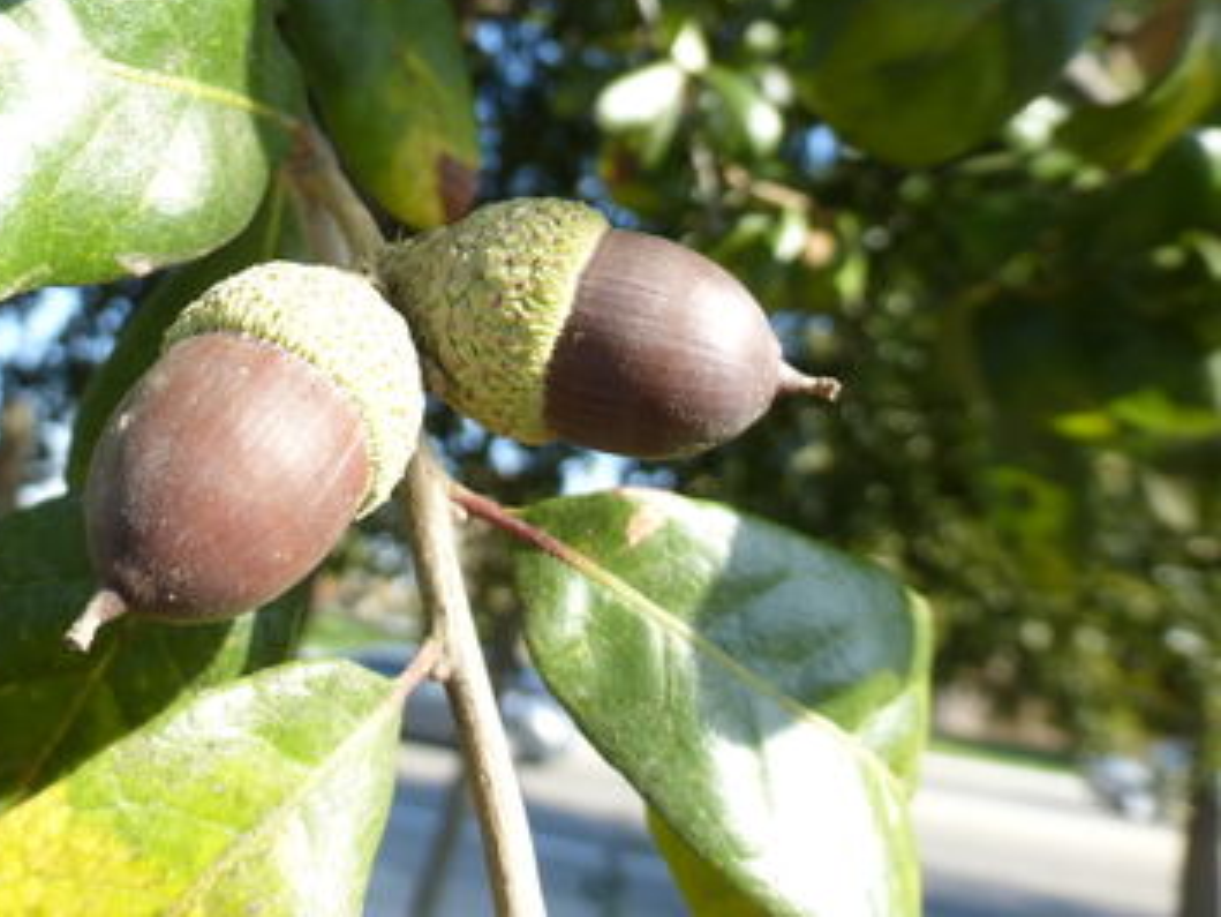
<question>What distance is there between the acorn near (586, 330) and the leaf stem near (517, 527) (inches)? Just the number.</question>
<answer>0.6</answer>
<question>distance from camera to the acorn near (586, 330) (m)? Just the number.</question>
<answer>0.123</answer>
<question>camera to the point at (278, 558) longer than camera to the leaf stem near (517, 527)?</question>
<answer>No.</answer>
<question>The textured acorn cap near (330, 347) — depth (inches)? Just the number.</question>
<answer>4.7</answer>
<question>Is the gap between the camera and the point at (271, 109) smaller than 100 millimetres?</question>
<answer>No.</answer>
